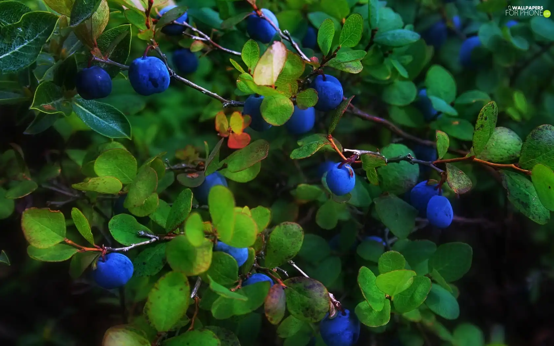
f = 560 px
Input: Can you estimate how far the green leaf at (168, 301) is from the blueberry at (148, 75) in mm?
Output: They're about 51 mm apart.
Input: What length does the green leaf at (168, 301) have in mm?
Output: 11 mm.
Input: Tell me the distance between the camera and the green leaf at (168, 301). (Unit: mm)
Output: Somewhere near 99 mm.
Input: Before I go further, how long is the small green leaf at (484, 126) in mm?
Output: Roughly 12 mm.
